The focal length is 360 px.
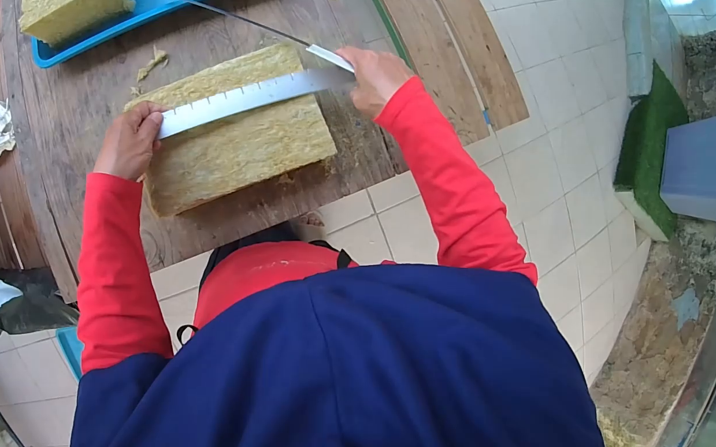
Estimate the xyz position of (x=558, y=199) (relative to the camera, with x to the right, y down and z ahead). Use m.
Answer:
(0.970, -0.089, 1.502)

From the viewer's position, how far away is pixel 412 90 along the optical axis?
33.0 cm

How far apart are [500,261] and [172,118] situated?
1.234 feet

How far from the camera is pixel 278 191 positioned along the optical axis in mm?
465

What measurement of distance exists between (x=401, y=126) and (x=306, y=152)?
121 millimetres

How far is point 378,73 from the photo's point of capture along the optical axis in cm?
33.9

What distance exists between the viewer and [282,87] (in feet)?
1.228

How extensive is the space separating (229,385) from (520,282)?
0.266m

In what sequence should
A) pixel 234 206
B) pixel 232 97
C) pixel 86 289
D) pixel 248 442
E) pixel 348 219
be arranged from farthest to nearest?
pixel 348 219, pixel 234 206, pixel 232 97, pixel 86 289, pixel 248 442

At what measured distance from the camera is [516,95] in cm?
87.4

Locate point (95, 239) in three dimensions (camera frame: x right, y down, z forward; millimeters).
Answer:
(-230, 19, 251)

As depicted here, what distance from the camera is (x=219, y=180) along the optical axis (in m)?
0.380

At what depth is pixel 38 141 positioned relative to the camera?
36.4cm

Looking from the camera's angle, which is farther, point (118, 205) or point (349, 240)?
point (349, 240)

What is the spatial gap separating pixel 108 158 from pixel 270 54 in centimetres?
22.3

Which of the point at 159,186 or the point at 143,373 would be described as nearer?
the point at 143,373

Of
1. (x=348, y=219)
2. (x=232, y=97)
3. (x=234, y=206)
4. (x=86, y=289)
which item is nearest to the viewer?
(x=86, y=289)

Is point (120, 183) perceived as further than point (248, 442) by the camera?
Yes

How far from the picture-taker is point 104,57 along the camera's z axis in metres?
0.381

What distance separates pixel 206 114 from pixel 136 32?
8.88 inches

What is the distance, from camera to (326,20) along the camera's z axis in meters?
0.453

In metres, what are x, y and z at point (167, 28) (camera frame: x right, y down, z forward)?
(-0.268, -0.281, 0.399)

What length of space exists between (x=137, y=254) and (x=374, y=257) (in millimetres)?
1031
